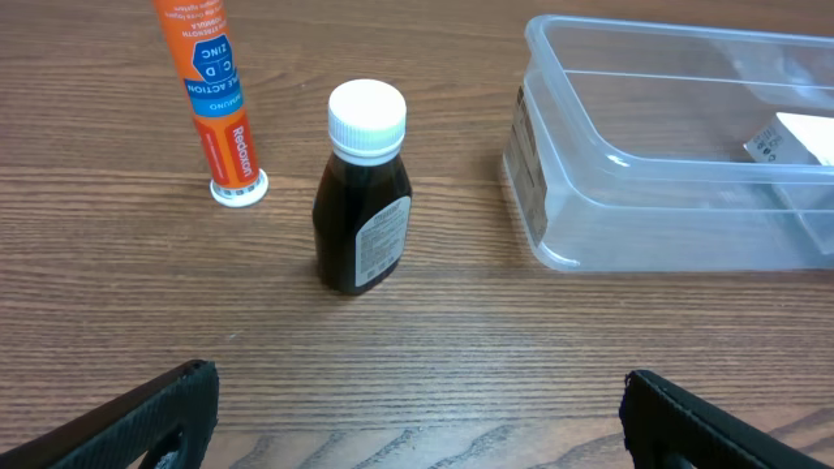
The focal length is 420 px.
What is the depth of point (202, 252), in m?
0.24
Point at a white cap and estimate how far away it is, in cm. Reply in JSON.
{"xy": [366, 106], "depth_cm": 15.6}
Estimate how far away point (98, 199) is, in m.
0.25
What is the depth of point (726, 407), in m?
0.22
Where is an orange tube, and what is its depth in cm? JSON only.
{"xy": [215, 72], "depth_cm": 19.3}
